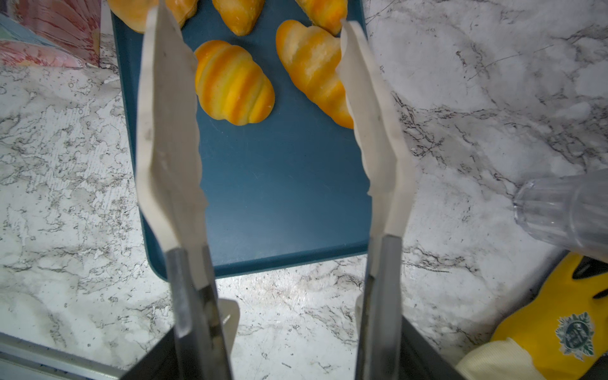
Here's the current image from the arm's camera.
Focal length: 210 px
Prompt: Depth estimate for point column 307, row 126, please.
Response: 23.6 centimeters

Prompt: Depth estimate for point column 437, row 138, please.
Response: 24.0 centimeters

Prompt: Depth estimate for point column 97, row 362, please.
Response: 24.4 centimeters

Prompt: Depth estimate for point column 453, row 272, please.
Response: 23.9 centimeters

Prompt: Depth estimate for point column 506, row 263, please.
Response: 23.9 centimeters

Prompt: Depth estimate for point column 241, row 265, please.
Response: 23.7 centimeters

